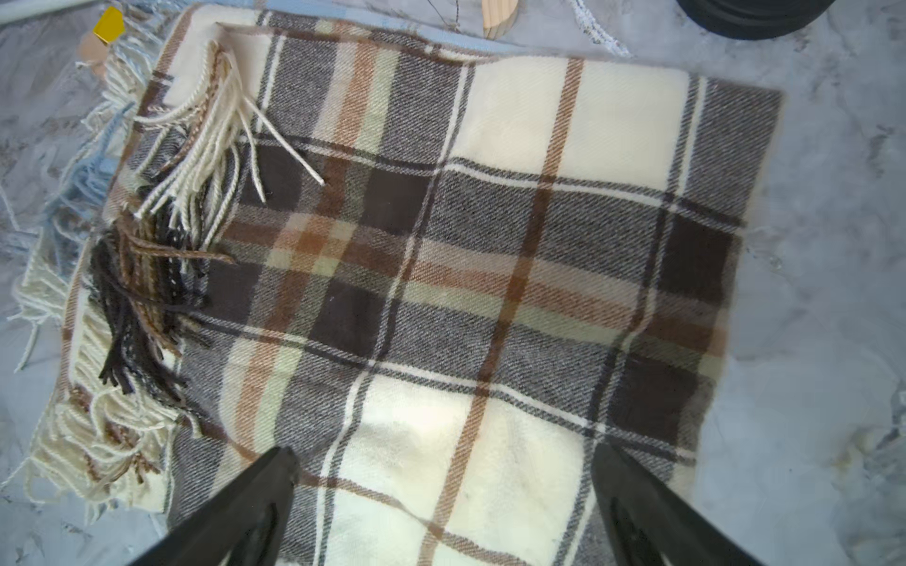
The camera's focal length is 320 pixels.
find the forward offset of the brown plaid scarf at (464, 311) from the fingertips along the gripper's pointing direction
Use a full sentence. Along the gripper's pointing direction, the brown plaid scarf at (464, 311) lies ahead of the fingertips by 0.108 metres.
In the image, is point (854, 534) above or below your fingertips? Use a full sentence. Point (854, 534) appears below the fingertips in the image.
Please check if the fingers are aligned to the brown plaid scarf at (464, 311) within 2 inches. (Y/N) Y.
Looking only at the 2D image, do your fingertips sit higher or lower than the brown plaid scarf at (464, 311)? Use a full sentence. The fingertips are lower in the 2D image.
